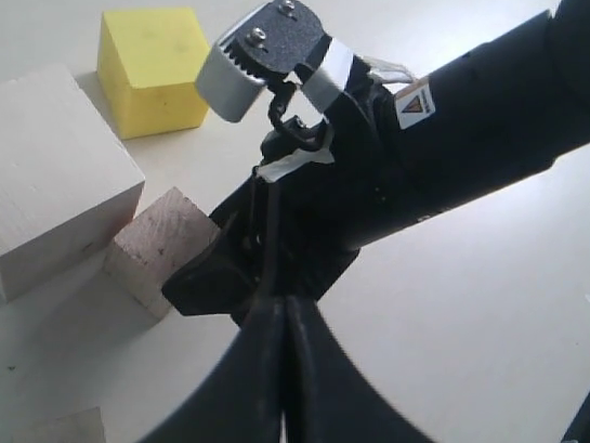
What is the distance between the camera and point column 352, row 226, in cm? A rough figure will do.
23 cm.
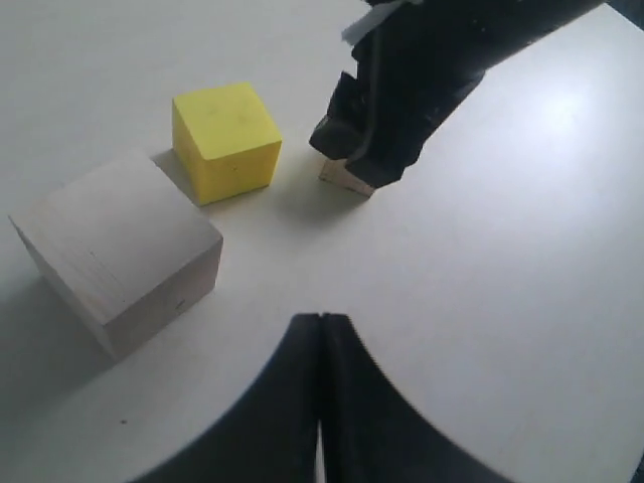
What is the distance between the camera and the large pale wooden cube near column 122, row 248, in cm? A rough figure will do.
27 cm.
